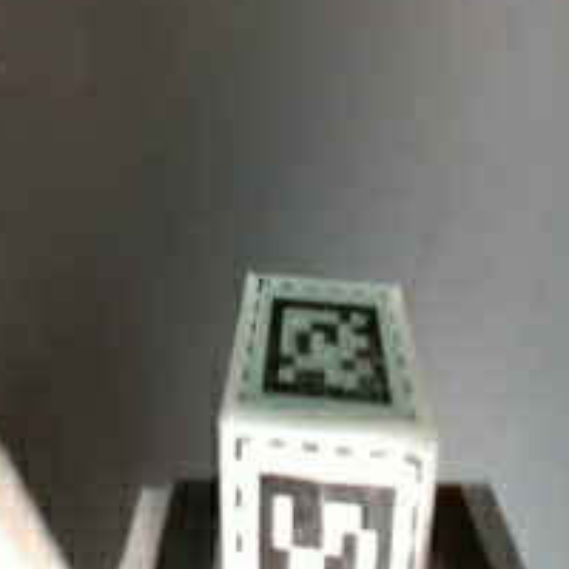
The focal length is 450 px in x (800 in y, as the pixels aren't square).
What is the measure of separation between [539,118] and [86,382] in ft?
0.645

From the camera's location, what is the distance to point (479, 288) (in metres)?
0.192

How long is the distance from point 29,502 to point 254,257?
0.395 ft

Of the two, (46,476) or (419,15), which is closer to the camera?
(419,15)

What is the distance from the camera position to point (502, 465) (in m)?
0.207

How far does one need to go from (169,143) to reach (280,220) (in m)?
0.047

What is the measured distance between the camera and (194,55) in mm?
170

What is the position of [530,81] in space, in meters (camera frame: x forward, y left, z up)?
(0.176, -0.096, 0.045)

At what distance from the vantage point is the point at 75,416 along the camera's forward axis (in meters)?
0.197

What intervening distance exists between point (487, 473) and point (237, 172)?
0.451ft

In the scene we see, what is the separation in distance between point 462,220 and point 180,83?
0.118 meters

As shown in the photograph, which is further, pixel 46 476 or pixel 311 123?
pixel 46 476

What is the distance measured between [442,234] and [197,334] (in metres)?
0.105

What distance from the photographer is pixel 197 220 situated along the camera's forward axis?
182 mm

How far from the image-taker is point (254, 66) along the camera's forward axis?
6.76 inches

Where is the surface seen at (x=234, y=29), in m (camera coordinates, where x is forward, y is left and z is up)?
(0.169, 0.019, 0.054)

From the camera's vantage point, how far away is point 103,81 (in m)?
0.171

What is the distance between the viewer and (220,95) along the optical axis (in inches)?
6.82

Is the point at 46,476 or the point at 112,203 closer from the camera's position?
the point at 112,203

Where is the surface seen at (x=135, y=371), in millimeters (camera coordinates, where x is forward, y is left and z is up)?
(194, 64, -21)

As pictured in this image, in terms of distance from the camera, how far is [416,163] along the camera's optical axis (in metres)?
0.181
